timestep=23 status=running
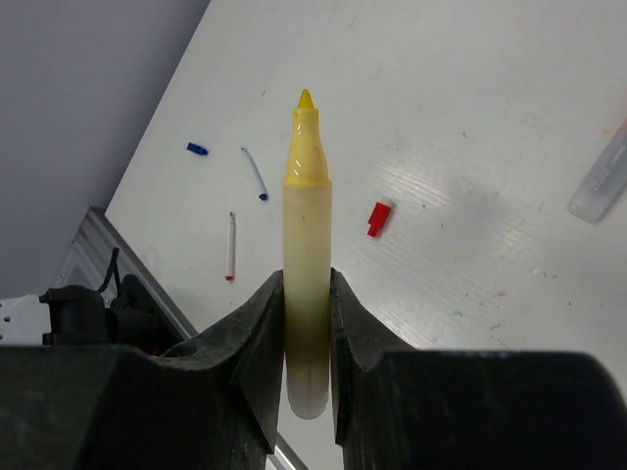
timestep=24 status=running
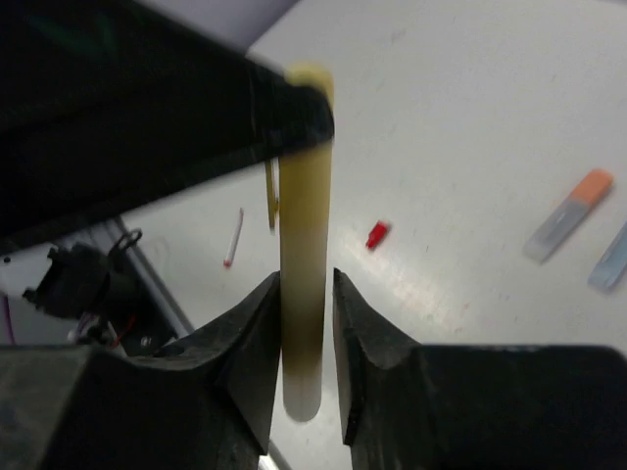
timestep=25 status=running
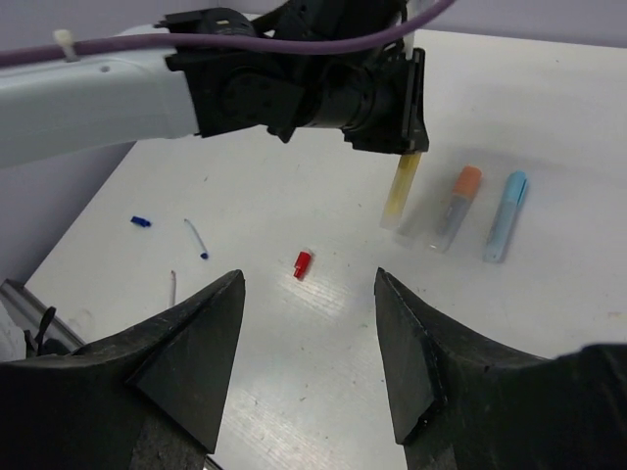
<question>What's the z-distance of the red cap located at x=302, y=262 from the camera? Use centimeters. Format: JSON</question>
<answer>{"result_cm": 50.3}</answer>
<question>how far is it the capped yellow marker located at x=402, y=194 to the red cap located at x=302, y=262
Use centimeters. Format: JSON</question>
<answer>{"result_cm": 15.4}</answer>
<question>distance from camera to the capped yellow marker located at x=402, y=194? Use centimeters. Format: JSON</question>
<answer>{"result_cm": 46.4}</answer>
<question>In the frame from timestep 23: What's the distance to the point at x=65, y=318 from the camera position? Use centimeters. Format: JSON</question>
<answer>{"result_cm": 42.3}</answer>
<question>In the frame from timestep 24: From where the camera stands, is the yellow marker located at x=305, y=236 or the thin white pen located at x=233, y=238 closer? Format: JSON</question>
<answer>{"result": "yellow marker"}</answer>
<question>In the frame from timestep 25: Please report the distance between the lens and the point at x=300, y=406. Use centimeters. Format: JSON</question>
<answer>{"result_cm": 43.5}</answer>
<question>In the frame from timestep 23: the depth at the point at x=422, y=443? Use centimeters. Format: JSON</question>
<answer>{"result_cm": 2.9}</answer>
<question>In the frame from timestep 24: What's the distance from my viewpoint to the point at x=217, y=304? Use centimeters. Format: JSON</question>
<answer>{"result_cm": 51.5}</answer>
